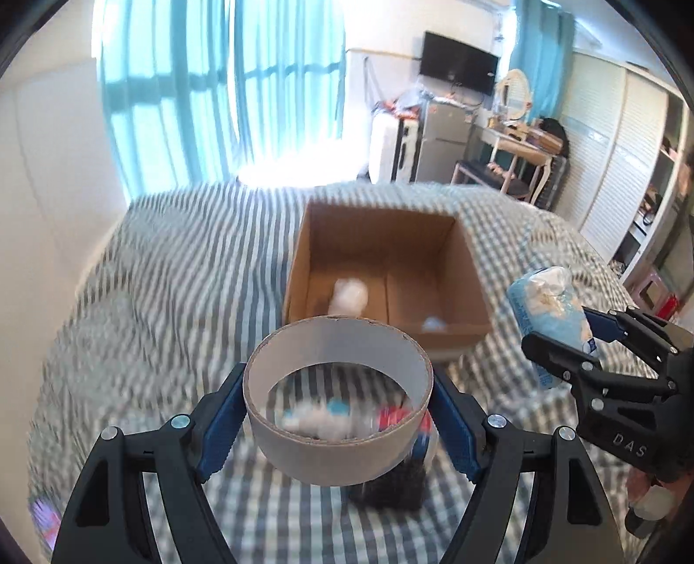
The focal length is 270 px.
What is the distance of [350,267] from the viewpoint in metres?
0.420

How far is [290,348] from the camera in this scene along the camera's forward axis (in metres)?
0.126

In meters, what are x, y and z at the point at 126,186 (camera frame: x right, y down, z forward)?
(-0.741, -0.342, 0.643)

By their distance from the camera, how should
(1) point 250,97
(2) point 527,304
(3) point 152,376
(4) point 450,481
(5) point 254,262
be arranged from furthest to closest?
1. (1) point 250,97
2. (5) point 254,262
3. (3) point 152,376
4. (4) point 450,481
5. (2) point 527,304

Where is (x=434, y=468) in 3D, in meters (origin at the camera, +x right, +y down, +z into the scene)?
(0.094, 0.193, 0.220)

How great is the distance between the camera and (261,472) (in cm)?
19.5

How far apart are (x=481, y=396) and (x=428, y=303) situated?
158 millimetres

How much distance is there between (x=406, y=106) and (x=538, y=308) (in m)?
2.158

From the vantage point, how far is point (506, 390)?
10.97 inches

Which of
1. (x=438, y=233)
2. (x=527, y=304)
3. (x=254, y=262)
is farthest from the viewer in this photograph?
(x=254, y=262)

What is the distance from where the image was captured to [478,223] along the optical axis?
45.7 centimetres

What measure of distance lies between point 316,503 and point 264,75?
2.477 metres

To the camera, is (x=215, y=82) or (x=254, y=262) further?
(x=215, y=82)

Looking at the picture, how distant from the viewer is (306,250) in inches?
13.73

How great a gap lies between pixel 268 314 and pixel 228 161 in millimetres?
1868

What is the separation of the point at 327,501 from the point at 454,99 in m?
2.607

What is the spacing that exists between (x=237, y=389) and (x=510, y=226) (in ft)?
1.696

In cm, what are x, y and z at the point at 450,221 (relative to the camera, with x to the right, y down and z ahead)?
(15.2, -8.9, 36.6)

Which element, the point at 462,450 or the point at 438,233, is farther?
the point at 438,233

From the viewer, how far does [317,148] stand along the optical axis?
7.257 feet

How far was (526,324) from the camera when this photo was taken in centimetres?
14.4

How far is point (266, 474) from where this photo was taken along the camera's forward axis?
0.641 ft

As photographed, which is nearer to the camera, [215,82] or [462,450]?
[462,450]
